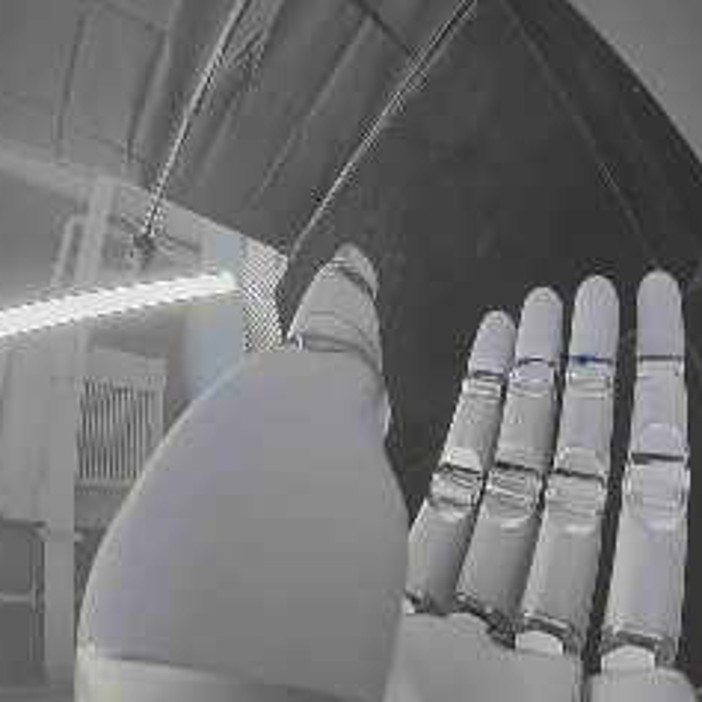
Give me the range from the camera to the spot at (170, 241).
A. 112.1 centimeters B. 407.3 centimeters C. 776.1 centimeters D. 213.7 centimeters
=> D.
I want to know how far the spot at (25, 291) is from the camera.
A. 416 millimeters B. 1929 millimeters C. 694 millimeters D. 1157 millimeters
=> B.
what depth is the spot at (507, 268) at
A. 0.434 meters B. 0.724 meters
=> B.
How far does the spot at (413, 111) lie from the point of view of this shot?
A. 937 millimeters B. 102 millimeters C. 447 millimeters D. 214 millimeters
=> A.
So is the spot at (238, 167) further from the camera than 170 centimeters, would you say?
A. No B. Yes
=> A.
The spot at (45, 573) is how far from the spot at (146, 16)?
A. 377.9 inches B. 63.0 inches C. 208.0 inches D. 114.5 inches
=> B.
